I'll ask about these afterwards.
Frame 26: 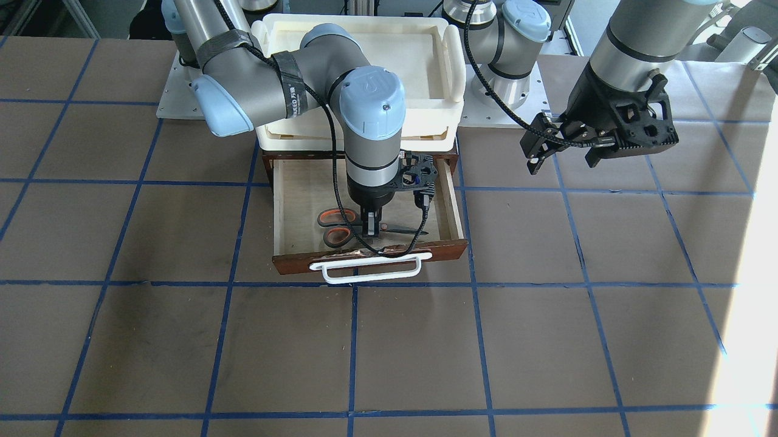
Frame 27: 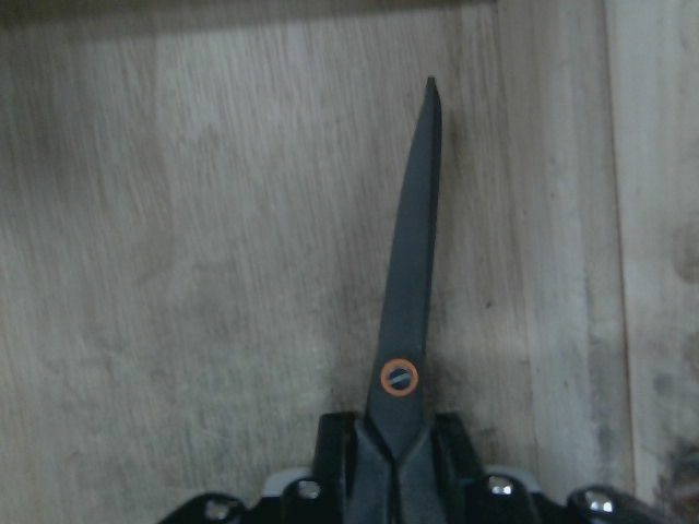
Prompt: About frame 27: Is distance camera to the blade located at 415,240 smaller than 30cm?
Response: yes

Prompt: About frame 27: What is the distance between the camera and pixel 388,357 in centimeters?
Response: 13.9cm

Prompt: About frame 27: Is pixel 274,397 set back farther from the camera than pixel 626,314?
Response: yes

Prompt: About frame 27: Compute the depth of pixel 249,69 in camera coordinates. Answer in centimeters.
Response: 14.3cm

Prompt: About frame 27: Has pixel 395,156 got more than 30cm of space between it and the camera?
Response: no

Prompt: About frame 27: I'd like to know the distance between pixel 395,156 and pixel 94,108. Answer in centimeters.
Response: 8.6cm

